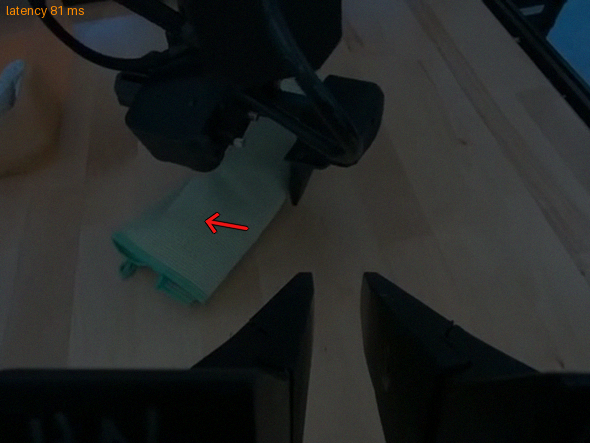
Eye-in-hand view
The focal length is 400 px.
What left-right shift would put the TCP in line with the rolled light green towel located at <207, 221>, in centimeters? 7.8 to the left
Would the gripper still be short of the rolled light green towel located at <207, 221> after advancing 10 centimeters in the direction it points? yes
